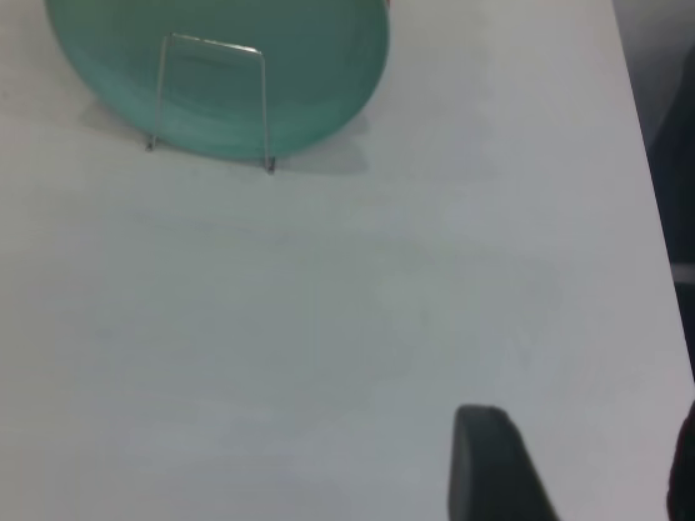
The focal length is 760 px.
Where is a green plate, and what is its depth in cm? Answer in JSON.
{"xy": [308, 41], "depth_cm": 50.4}
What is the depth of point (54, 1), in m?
0.488
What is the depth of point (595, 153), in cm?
57.2
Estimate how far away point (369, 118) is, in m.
0.563
